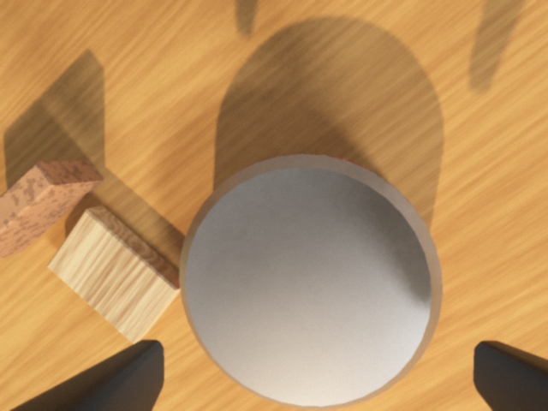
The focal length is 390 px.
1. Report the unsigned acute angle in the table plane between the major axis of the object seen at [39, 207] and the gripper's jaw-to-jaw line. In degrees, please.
37 deg.
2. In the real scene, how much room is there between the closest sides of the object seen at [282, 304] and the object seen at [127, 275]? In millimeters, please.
10 millimeters.
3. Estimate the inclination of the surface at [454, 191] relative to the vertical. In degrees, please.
90 deg.
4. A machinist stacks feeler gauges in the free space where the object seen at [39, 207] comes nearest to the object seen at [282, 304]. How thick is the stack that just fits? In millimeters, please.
52 millimeters.
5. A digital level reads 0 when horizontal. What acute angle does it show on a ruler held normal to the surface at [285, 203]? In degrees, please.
90 deg.
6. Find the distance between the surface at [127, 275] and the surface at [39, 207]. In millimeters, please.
41 millimeters.
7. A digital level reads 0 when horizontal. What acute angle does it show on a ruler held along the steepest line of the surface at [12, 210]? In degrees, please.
0 deg.
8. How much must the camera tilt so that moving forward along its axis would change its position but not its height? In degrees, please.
77 deg.
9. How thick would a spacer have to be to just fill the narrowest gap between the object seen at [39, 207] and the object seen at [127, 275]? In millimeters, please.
8 millimeters.
